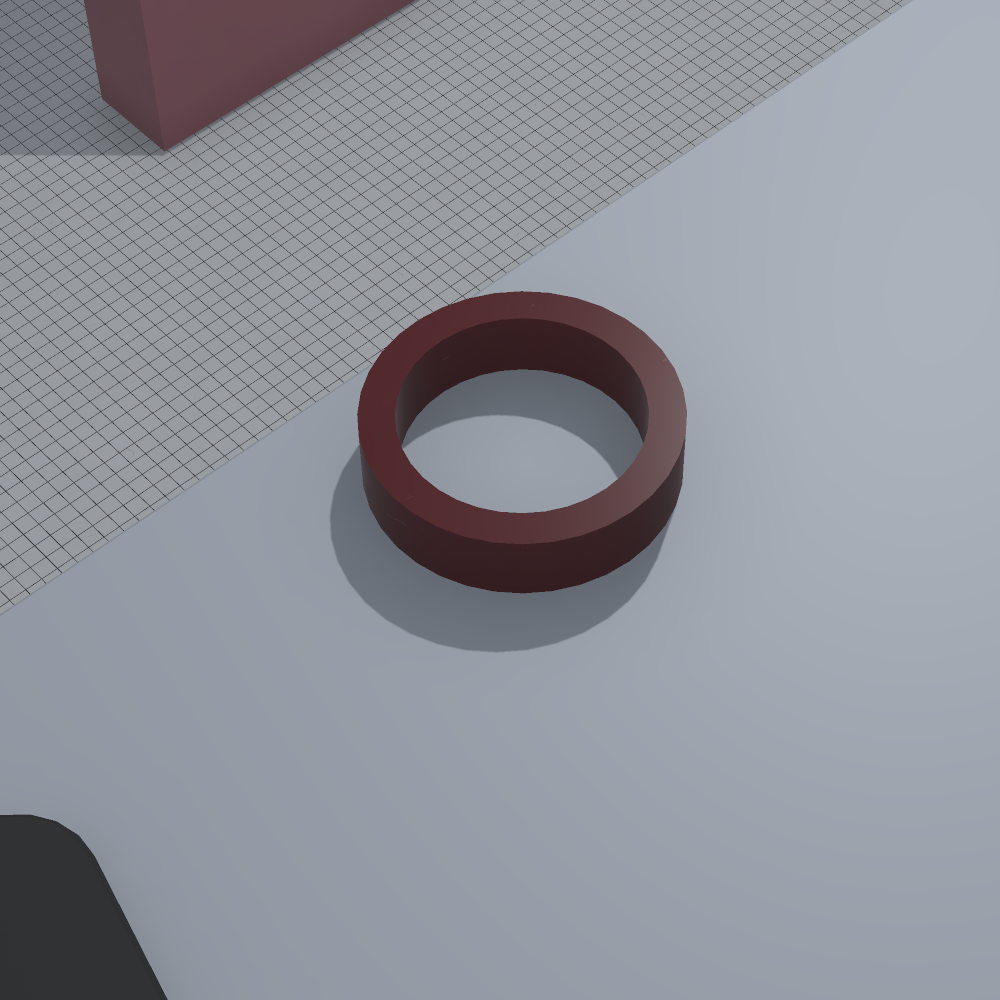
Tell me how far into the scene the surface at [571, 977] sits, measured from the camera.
674mm
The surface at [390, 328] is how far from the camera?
1649mm
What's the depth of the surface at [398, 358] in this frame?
776mm
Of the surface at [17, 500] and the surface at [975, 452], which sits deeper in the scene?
the surface at [17, 500]
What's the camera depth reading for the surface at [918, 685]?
729mm
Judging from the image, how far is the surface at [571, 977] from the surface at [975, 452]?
218mm
